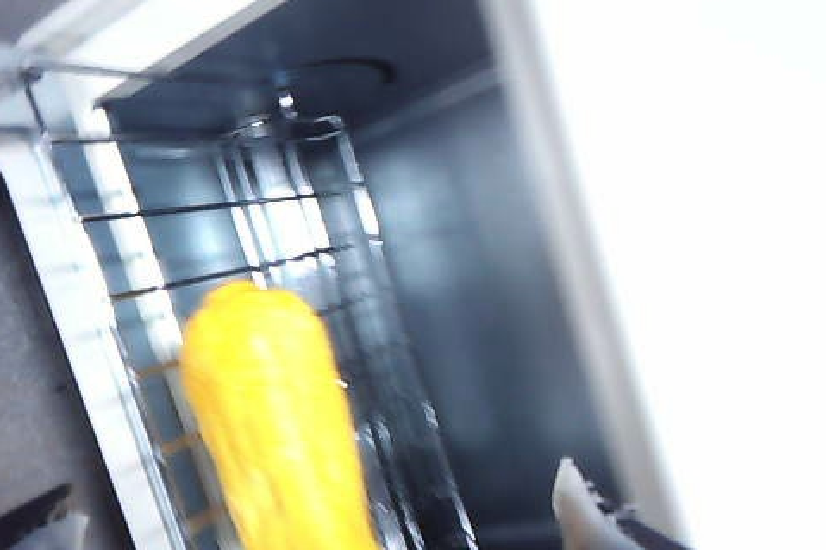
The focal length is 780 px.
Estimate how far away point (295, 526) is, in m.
0.221
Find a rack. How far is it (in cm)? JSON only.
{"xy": [281, 212], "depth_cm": 37.9}
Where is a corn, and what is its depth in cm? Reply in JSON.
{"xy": [262, 380], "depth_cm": 21.3}
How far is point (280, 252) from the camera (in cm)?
37.3
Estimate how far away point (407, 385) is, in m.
0.430
